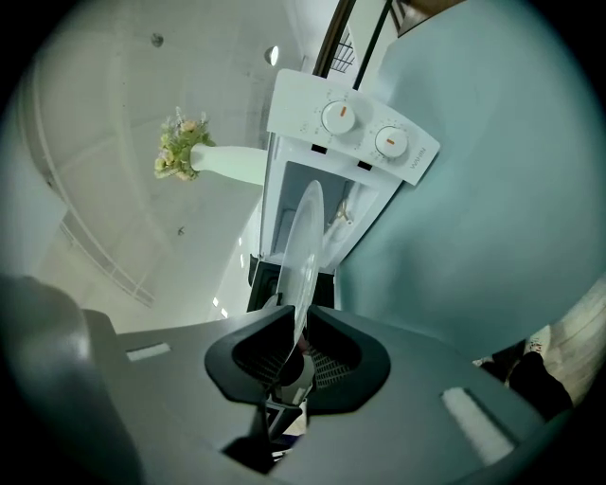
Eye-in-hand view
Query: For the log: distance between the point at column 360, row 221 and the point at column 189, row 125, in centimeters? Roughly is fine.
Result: Approx. 49cm.
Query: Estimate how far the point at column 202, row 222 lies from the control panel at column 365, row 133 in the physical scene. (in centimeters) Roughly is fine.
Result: Approx. 383cm.
